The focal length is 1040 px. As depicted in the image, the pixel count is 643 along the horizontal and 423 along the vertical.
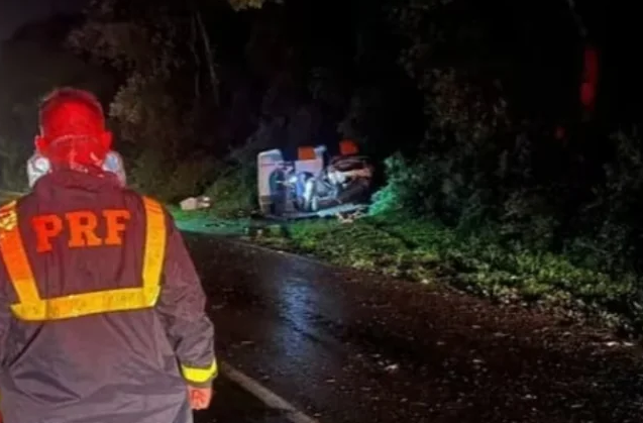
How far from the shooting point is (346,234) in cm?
1796

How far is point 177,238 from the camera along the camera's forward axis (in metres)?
3.30

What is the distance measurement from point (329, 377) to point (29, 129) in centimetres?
4491

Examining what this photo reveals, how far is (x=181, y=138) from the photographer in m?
33.4

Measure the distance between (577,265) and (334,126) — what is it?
47.8 ft

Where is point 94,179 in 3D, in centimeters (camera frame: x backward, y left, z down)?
(-318, 69, -10)

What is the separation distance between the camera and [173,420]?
10.7 feet

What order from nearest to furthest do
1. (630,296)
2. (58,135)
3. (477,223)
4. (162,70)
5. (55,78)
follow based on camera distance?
(58,135) < (630,296) < (477,223) < (162,70) < (55,78)

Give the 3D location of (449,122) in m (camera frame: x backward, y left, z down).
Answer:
(-19.18, -2.36, -1.64)

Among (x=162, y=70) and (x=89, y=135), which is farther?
(x=162, y=70)

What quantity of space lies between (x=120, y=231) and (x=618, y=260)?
993 centimetres

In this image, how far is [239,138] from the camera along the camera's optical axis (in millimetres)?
32741

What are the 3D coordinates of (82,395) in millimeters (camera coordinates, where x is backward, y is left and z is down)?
(-3072, 705, 541)

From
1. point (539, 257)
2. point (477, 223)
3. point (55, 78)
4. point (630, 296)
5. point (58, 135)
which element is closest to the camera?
point (58, 135)

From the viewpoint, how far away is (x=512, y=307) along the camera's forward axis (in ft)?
35.4

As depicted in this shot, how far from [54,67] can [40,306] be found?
49.0m

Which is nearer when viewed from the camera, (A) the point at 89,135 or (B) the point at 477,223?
(A) the point at 89,135

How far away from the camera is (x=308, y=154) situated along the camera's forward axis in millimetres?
22321

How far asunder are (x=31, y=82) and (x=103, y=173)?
166 feet

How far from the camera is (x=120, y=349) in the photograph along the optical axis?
10.3 feet

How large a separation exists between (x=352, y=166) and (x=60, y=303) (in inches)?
752

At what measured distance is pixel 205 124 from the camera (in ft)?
111

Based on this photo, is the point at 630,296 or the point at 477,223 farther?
the point at 477,223
